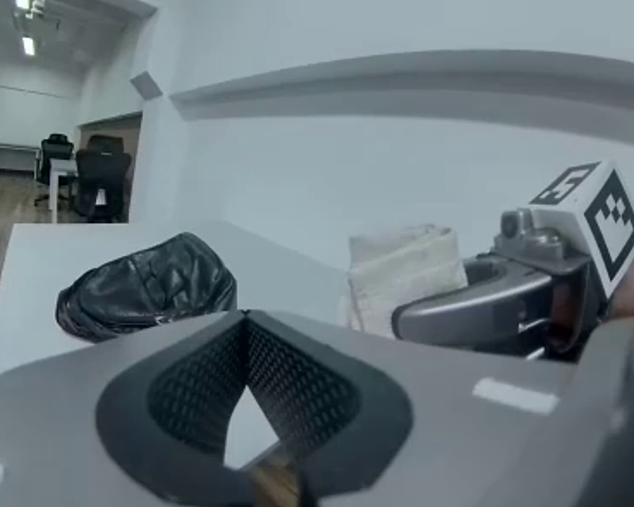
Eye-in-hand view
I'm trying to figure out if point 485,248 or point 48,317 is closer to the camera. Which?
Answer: point 48,317
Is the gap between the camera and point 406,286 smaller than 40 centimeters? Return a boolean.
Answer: True
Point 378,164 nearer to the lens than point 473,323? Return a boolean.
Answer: False
